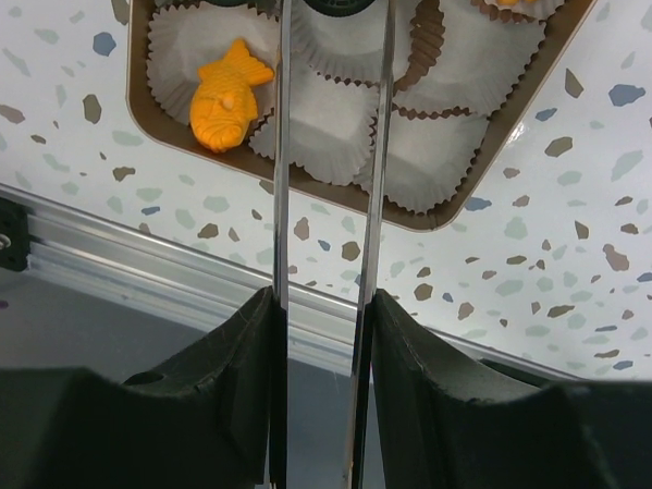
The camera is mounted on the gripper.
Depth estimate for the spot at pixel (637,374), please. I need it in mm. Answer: 378
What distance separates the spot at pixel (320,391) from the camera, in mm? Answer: 434
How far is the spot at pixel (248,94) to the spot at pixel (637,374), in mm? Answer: 405
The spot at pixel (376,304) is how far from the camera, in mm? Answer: 131
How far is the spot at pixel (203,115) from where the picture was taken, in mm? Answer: 228
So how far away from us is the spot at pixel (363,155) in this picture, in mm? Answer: 246
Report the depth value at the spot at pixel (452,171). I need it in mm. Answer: 252
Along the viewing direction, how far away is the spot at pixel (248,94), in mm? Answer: 234
